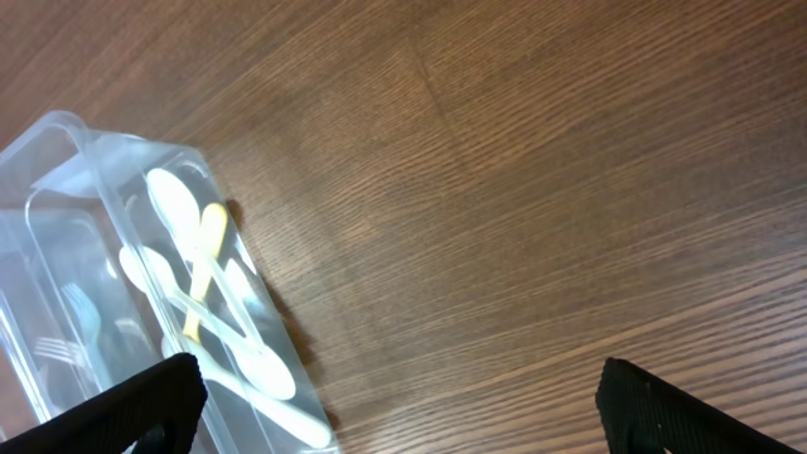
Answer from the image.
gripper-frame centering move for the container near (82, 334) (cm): left: 30, then down: 18
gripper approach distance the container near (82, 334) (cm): 23
